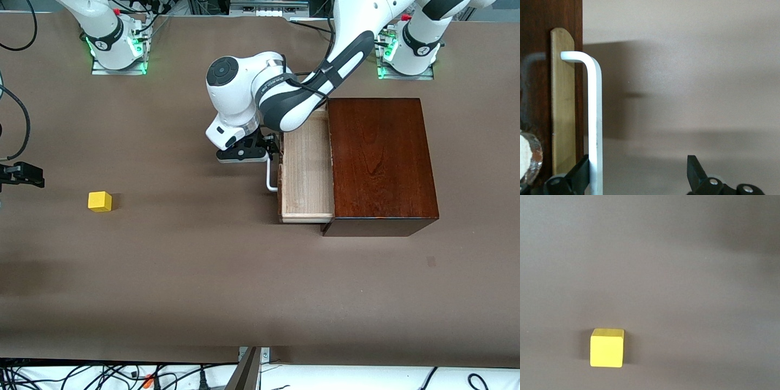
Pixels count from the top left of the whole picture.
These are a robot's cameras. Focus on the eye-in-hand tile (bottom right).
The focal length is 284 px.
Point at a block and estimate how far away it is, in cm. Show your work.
Pixel: (607, 348)
Endpoints: (589, 348), (624, 348)
Span in the image = 624 − 589 = 35 px
Actual span ≈ 5.3 cm
Depth = focal length × actual span ÷ span in the image = 284 × 5.3 ÷ 35 = 43.0 cm
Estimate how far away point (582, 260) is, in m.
0.45
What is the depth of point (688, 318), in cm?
47.1
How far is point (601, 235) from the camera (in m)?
0.44
